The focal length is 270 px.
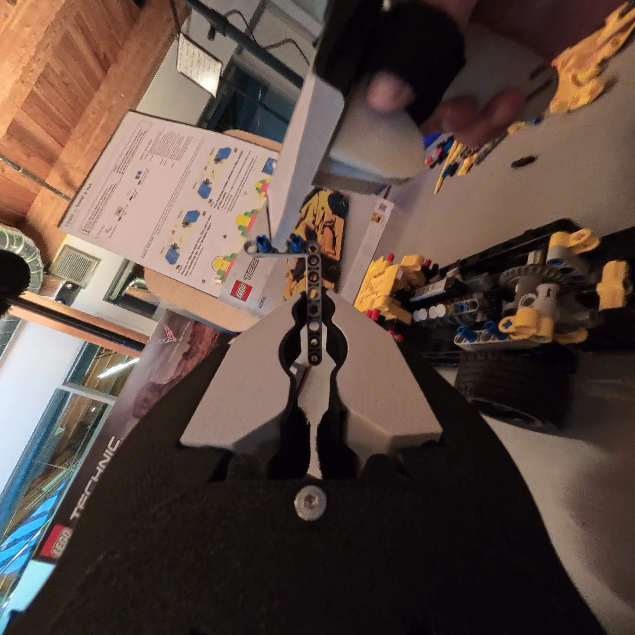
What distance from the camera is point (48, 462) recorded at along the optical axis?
3685 mm

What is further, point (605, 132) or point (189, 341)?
point (189, 341)

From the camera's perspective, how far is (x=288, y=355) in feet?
0.318

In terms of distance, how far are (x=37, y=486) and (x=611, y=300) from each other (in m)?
5.801

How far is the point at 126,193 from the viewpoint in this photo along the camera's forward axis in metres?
0.510

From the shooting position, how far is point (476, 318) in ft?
0.546

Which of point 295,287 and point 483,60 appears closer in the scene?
point 483,60

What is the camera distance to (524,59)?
115mm

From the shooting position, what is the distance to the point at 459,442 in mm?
64

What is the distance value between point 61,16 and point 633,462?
3884 millimetres

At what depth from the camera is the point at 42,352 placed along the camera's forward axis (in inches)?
118.03

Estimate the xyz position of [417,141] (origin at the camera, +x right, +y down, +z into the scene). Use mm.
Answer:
(43, -76, 115)

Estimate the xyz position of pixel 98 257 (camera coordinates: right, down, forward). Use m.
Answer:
(-2.726, -0.742, 3.309)

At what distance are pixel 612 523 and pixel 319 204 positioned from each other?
1.422 ft

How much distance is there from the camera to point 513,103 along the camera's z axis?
4.76 inches

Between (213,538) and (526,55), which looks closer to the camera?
(213,538)

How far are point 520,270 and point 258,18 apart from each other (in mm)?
5635
